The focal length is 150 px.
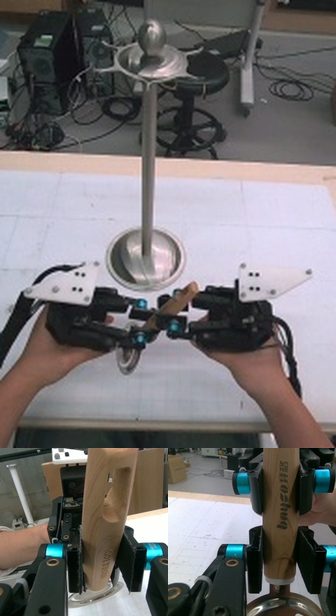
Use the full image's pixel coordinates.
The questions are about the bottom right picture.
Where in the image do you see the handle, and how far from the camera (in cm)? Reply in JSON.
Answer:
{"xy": [280, 518], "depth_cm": 8.1}

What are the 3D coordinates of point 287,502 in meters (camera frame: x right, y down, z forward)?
(0.020, -0.016, 0.082)

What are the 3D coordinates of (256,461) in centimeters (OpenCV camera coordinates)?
(0.5, -6.7, 14.4)

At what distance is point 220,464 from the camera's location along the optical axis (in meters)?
4.239

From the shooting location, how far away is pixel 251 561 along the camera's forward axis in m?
0.072

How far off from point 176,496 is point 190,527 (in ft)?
0.834

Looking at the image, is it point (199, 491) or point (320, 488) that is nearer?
point (320, 488)

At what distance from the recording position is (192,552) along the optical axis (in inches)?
11.76

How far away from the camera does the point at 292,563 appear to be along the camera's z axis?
8.6 centimetres

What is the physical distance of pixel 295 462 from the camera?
8.1cm

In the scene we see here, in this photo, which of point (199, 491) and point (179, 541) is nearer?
point (179, 541)

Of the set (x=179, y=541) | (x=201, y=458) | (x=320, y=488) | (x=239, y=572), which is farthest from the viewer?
(x=201, y=458)

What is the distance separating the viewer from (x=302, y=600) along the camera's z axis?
0.084m

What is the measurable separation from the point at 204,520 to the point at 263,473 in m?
0.339

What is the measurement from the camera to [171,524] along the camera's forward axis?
1.241 ft

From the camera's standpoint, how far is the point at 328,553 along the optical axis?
0.072m

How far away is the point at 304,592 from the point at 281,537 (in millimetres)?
188
